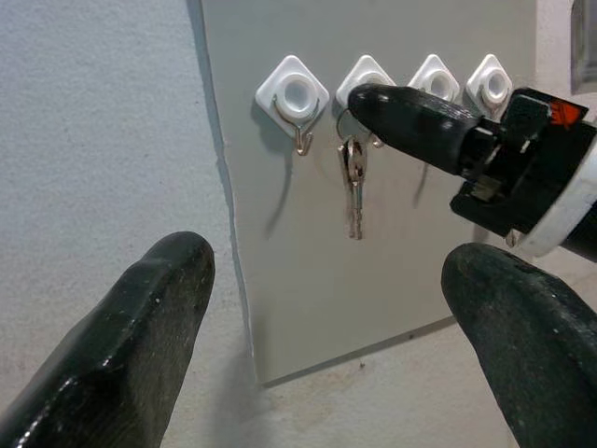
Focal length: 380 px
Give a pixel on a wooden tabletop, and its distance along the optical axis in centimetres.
I can't tell, because I don't see any wooden tabletop.
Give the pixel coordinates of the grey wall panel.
(x=373, y=281)
